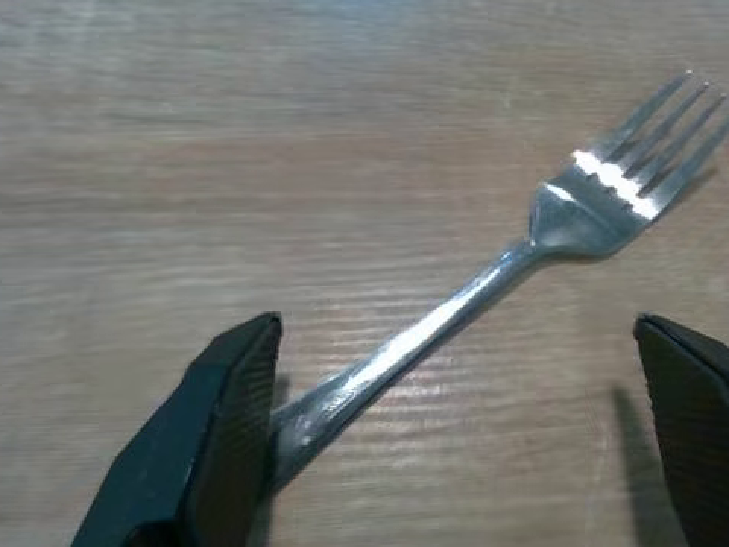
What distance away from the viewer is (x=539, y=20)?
0.169 meters

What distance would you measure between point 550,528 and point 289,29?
139 millimetres

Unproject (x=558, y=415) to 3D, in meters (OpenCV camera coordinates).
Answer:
(0.036, 0.026, 0.113)

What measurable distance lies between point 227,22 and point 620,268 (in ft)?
0.404

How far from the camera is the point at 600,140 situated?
0.477 ft

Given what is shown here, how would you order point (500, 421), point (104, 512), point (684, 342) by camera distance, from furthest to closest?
point (500, 421) > point (684, 342) > point (104, 512)

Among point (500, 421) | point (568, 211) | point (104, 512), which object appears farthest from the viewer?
point (568, 211)

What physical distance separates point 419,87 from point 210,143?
0.054 meters

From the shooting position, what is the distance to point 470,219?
133 mm

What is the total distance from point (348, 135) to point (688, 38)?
101 millimetres

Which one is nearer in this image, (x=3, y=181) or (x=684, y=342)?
(x=684, y=342)

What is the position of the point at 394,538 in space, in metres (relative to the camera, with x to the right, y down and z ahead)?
(0.005, 0.044, 0.103)

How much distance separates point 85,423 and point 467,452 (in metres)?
0.068

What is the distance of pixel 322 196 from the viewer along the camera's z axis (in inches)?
5.43

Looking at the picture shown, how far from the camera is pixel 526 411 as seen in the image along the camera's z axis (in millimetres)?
114

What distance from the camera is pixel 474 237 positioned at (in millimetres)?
131

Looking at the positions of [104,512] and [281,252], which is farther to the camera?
[281,252]

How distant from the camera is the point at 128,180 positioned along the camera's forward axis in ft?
0.463

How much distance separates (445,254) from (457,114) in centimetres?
4.2

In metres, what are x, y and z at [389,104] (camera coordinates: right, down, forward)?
(0.006, -0.043, 0.153)

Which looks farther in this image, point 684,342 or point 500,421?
point 500,421

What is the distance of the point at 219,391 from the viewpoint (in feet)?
0.259

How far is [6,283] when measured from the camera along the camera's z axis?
127 mm
